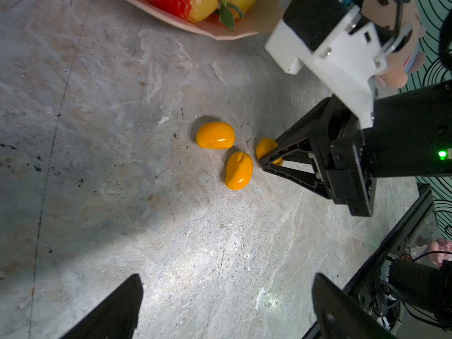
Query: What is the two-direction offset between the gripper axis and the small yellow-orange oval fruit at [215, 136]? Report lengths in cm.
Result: left: 1.1, then up: 3.7
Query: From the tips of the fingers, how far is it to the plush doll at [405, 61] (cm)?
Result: 36.3
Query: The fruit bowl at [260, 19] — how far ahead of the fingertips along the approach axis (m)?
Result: 0.134
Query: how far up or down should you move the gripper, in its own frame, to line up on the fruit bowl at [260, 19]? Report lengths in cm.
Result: up: 12.4
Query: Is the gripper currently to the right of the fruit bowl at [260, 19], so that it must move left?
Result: No
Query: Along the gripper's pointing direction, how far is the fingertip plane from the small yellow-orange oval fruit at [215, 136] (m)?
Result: 0.110
